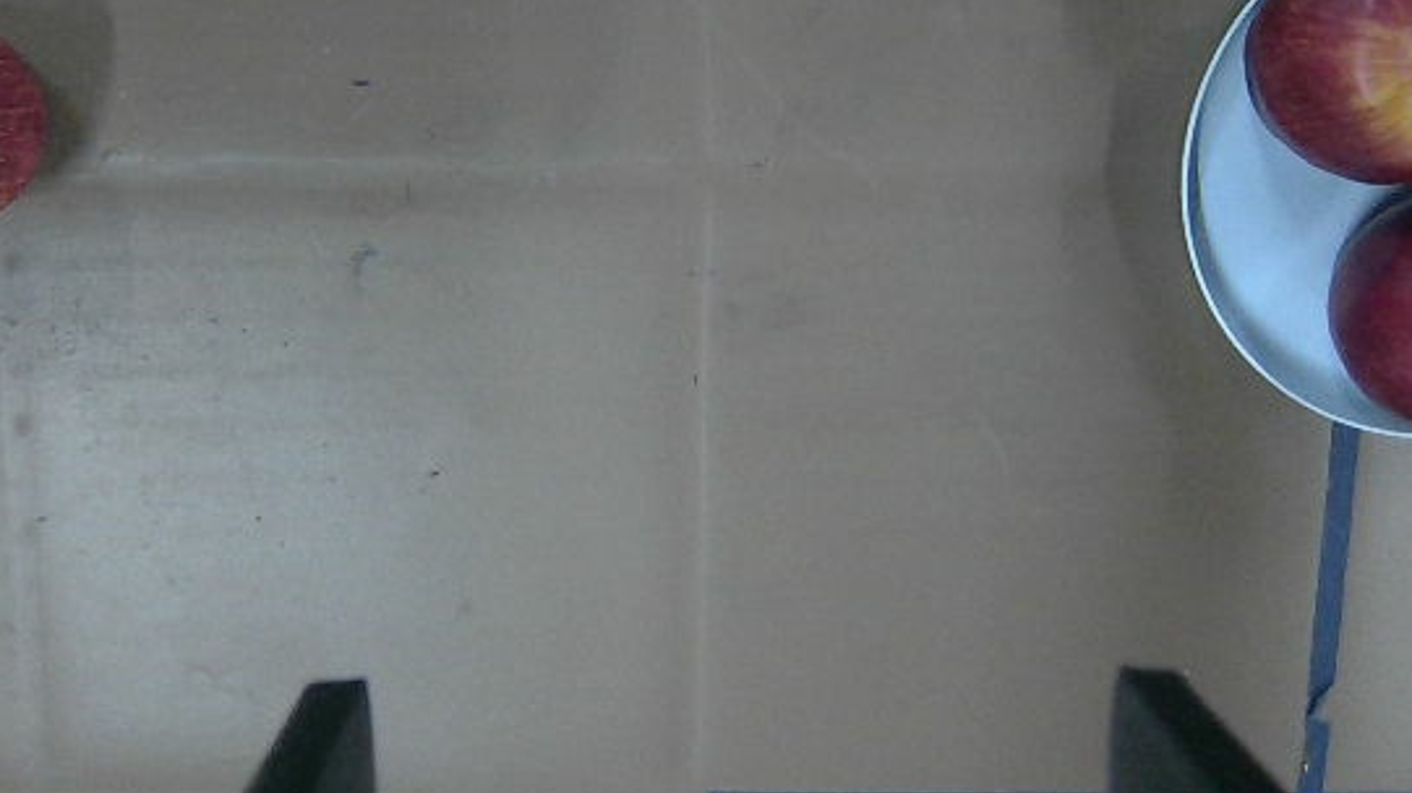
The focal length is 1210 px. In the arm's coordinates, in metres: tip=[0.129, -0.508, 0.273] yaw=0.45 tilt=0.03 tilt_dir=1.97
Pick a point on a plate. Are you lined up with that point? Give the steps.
Plate: at (1269, 220)
Going straight down, the gripper lands at: (684, 374)
Gap right in the image ≈ 0.201 m
Gap up in the image ≈ 0.052 m
Image right, in the arm's axes = (cos(yaw), sin(yaw)) = (cos(0.45), sin(0.45)) = (0.900, 0.435)
Image up, in the arm's axes = (-sin(yaw), cos(yaw)) = (-0.435, 0.900)
Move = gap right × image right + gap up × image up = 0.201 × (0.900, 0.435) + 0.052 × (-0.435, 0.900) = (0.158, 0.134) m
Target = tip + move = (0.129, -0.508) + (0.158, 0.134) = (0.287, -0.374) m
Length of the move = √(0.158² + 0.134²) = 0.207 m
Lined up (within 0.02 m)? 0.207 ≥ 0.02, so no
